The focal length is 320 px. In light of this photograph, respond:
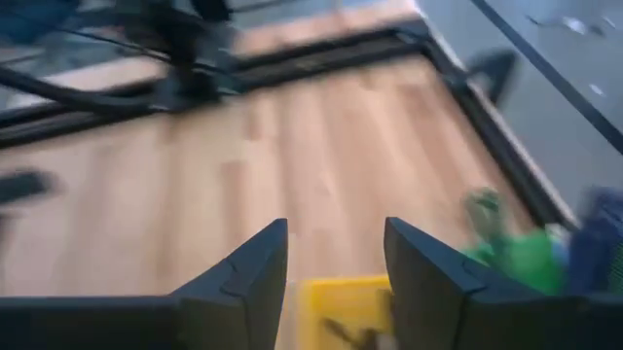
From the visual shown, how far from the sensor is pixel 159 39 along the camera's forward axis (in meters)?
0.404

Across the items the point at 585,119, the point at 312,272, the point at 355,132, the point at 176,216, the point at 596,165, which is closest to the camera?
the point at 312,272

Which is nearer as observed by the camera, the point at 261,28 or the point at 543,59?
the point at 261,28

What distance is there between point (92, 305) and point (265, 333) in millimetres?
46

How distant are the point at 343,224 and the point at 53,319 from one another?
0.324 m

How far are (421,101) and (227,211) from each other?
29.9 cm

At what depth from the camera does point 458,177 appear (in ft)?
1.186

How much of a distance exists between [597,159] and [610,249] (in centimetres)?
142.6

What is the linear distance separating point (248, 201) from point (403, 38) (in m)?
0.351

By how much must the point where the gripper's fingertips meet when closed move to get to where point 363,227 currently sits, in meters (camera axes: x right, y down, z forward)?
(0.049, 0.037, 0.234)

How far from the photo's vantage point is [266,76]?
492 millimetres

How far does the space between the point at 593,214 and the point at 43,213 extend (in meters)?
0.600

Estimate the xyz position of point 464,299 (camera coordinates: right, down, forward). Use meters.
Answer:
(0.031, 0.025, 0.062)

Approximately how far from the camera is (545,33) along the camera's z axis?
5.810 ft

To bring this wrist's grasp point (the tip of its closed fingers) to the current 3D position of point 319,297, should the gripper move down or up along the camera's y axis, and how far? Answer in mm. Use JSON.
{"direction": "down", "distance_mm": 86}

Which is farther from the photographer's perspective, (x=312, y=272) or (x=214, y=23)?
(x=214, y=23)

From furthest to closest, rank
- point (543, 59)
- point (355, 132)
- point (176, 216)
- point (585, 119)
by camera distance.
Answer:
point (543, 59), point (585, 119), point (355, 132), point (176, 216)

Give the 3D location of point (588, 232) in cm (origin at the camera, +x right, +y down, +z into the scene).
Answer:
(20.8, 4.2, 23.2)

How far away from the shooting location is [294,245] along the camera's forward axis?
0.342 metres

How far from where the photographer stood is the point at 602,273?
221 mm

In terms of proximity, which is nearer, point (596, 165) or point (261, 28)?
point (261, 28)

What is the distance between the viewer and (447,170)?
36.8 cm

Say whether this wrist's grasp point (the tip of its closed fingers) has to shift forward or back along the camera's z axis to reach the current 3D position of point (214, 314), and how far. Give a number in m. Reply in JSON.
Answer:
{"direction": "back", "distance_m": 0.069}

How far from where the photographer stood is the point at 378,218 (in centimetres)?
34.7

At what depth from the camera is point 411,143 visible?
0.397m

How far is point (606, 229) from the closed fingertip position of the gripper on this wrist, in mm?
232

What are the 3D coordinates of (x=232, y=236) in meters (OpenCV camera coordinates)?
(-0.087, 0.068, 0.359)
